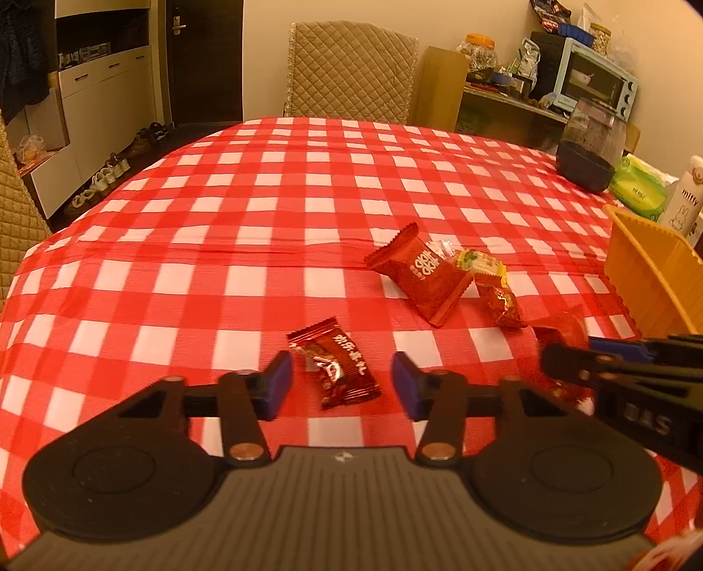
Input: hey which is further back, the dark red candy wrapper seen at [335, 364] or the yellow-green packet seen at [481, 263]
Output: The yellow-green packet is the more distant one.
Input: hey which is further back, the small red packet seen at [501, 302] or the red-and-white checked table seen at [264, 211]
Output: The red-and-white checked table is the more distant one.
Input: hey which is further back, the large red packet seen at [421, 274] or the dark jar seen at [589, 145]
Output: The dark jar is the more distant one.
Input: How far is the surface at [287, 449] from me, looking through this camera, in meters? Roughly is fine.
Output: The surface at [287, 449] sits about 0.06 meters away.
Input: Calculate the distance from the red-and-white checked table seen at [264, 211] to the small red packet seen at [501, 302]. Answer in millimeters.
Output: It's about 214 millimeters.
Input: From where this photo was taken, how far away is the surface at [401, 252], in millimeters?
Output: 216 millimeters or so.
